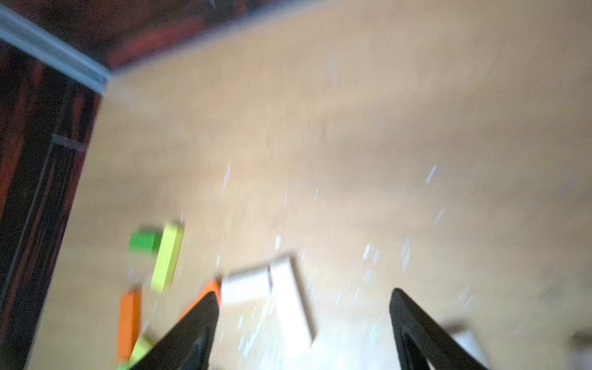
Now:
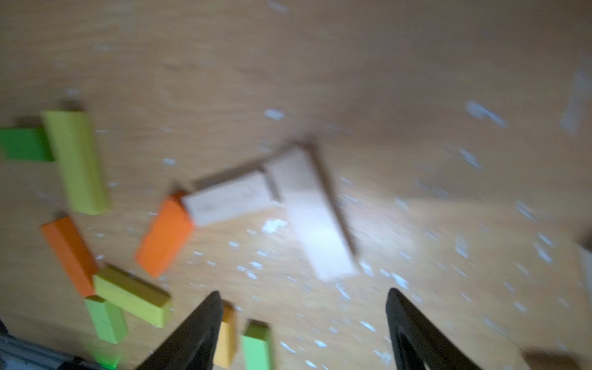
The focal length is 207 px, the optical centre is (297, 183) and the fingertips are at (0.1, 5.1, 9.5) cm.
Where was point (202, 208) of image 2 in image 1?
[229, 293]
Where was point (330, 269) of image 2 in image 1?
[295, 344]
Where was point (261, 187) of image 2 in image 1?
[264, 282]
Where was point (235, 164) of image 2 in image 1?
[253, 266]
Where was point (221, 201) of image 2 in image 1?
[242, 288]
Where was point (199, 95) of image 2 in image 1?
[243, 228]
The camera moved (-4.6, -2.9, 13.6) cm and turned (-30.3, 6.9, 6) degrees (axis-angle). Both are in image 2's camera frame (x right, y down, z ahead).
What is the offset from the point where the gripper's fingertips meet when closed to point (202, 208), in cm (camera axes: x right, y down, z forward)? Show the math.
Match in image 1: (229, 293)
Lens distortion: small, but non-square pixels can throw off triangulation
Estimated depth ≈ 16.5 cm
Right of the camera = (x - centre x) × depth / focal length = (202 - 297) × 16.5 / 207 = -7.6 cm
Down from the camera = (y - centre y) × depth / focal length = (208 - 183) × 16.5 / 207 = 2.0 cm
Offset = (right, down, depth) - fingertips = (-7.6, 2.0, 16.5) - (0.1, 5.1, 9.5) = (-7.7, -3.1, 7.0) cm
Between the fingers? no
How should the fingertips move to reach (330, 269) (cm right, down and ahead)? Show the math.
Match in image 1: (295, 344)
Lens distortion: small, but non-square pixels can throw off triangulation
Estimated depth ≈ 15.1 cm
Right of the camera ≈ 2.3 cm
Down from the camera ≈ 5.8 cm
Offset = (right, down, depth) - fingertips = (2.3, 5.8, 15.1) - (0.1, 5.1, 9.5) = (2.2, 0.7, 5.6) cm
Between the fingers? no
